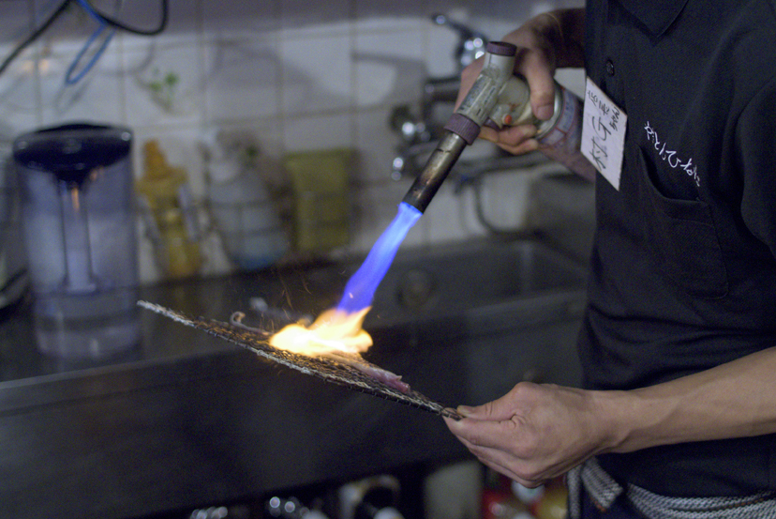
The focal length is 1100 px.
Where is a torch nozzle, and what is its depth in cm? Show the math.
Pixel: (465, 123)
Endpoints: (414, 206), (510, 44)
Size in pixels = √((510 − 414)² + (206 − 44)²) = 188 px
Actual size ≈ 16.7 cm
Depth = focal length × actual size ÷ size in pixels = 1100 × 16.7 ÷ 188 = 97.7 cm
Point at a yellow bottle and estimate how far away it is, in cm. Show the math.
Pixel: (170, 214)
Endpoints: (151, 140), (186, 276)
Size in pixels = √((186 − 151)² + (276 − 140)²) = 140 px
Actual size ≈ 18.8 cm
Depth = focal length × actual size ÷ size in pixels = 1100 × 18.8 ÷ 140 = 147.7 cm
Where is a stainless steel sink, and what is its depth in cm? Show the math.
Pixel: (470, 280)
Endpoints: (375, 295), (583, 267)
Size in pixels = √((583 − 375)² + (295 − 267)²) = 210 px
Actual size ≈ 30.9 cm
Depth = focal length × actual size ÷ size in pixels = 1100 × 30.9 ÷ 210 = 161.9 cm
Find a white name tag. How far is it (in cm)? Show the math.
Pixel: (603, 133)
Endpoints: (589, 78), (616, 189)
Size in pixels = √((616 − 589)² + (189 − 78)²) = 114 px
Actual size ≈ 10.5 cm
Depth = focal length × actual size ÷ size in pixels = 1100 × 10.5 ÷ 114 = 101.3 cm
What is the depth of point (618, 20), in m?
0.993
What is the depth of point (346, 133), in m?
1.593
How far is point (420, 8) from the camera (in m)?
1.588
